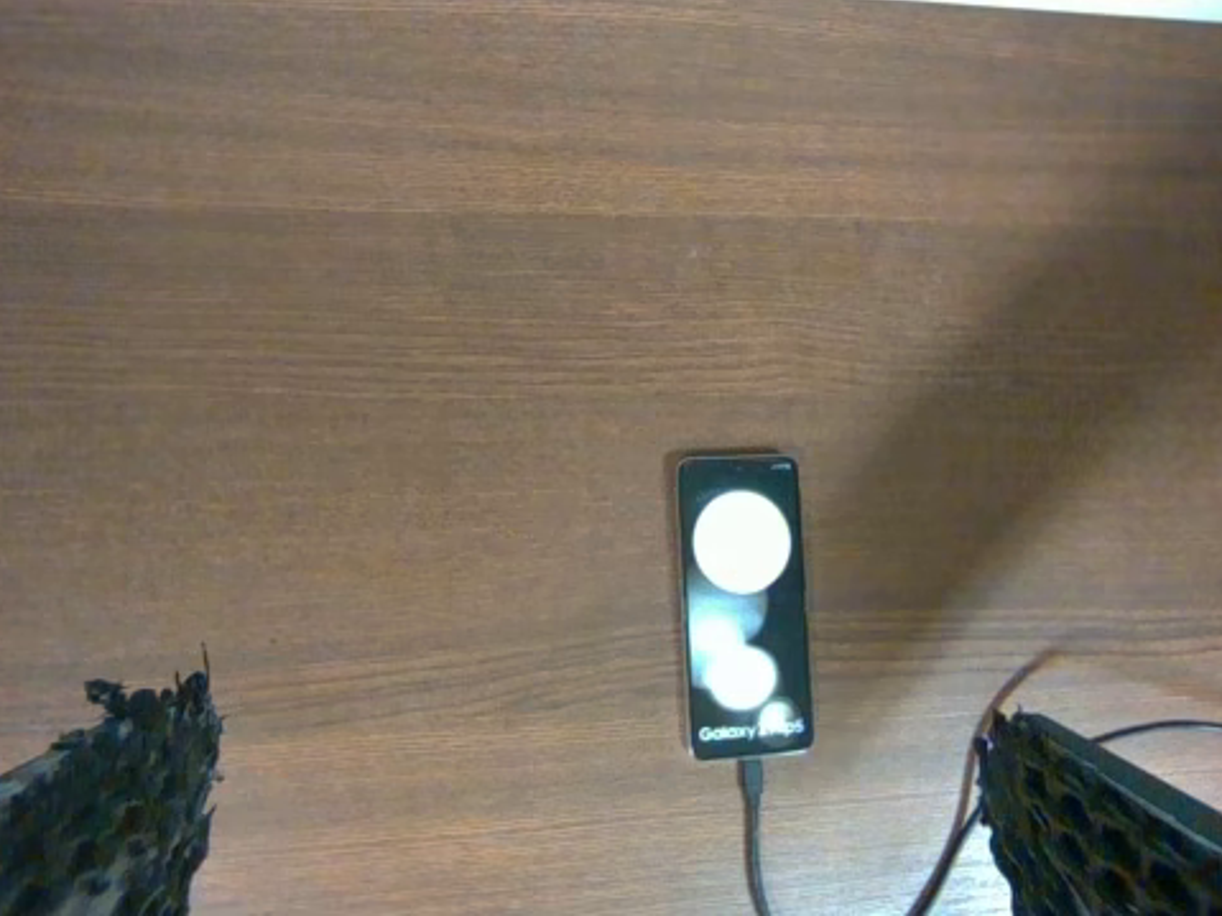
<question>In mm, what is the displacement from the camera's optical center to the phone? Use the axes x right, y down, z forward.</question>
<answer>(73, 118, 456)</answer>
